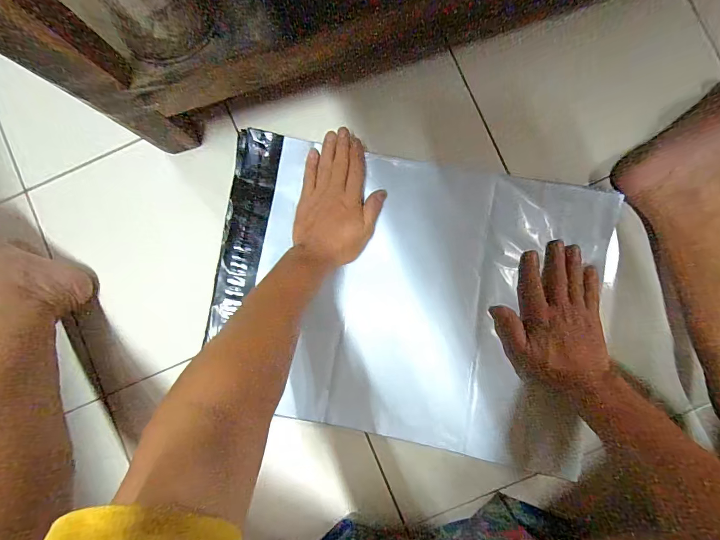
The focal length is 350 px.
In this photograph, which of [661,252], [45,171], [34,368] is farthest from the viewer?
[45,171]

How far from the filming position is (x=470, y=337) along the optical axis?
1.430 feet

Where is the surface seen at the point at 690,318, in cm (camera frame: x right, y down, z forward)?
(36.4, 5.3, 39.1)

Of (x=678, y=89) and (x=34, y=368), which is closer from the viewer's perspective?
(x=34, y=368)

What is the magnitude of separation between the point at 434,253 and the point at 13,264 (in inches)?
19.46

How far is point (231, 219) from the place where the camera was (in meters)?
0.438

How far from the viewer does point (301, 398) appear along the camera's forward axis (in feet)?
1.403

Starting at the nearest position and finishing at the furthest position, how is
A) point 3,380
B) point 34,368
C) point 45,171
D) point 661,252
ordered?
point 3,380 < point 34,368 < point 661,252 < point 45,171

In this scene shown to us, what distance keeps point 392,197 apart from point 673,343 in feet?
1.274

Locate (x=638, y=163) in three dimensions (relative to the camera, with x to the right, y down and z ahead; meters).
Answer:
(0.338, -0.130, 0.431)

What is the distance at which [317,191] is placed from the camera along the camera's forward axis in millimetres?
441

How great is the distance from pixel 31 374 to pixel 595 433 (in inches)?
23.60

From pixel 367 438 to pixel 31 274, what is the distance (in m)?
0.448

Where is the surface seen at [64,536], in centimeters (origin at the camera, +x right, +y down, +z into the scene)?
(-11.3, 10.2, 13.5)

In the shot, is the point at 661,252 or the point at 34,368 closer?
the point at 34,368

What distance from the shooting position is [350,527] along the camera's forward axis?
43.1 centimetres

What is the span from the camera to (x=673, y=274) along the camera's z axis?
15.91 inches

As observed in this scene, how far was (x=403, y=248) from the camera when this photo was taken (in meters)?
0.441

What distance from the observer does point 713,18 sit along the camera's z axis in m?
0.518

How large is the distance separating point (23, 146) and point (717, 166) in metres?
0.924

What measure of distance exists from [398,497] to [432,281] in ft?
0.893

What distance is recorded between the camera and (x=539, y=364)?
414 millimetres
